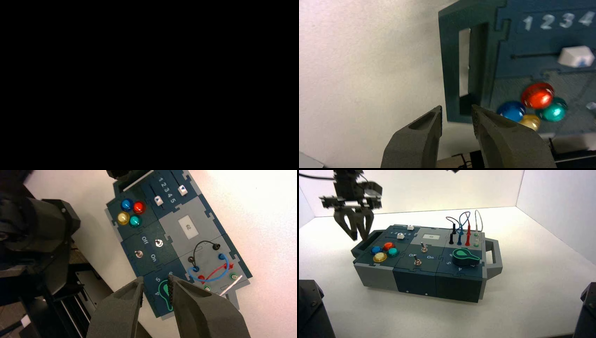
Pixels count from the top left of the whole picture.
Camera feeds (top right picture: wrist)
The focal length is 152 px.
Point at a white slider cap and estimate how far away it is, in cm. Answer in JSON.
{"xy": [577, 56], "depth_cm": 11.9}
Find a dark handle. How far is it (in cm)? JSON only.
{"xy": [464, 66], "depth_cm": 23.2}
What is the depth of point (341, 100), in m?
0.262
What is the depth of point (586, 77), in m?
0.151
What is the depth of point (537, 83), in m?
0.151
